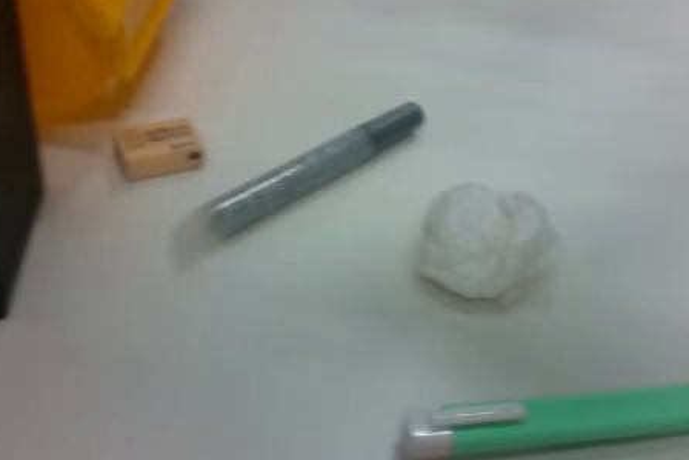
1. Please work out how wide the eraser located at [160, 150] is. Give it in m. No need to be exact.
0.02 metres
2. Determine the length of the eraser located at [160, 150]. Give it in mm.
33 millimetres
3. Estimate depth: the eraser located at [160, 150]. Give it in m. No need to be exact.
0.37 metres
